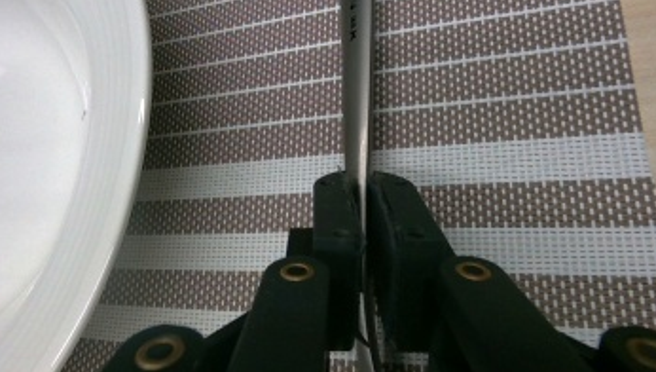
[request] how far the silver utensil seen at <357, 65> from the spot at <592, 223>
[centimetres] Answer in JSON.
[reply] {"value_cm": 7}
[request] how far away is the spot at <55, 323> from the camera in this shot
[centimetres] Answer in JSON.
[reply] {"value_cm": 10}
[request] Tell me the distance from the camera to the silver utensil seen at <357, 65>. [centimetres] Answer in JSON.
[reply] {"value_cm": 11}
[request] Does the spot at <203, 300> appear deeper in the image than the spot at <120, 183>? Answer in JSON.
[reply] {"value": true}
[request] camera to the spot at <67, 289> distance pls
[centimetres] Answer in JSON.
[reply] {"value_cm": 10}
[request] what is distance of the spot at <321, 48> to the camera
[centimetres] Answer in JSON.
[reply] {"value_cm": 13}
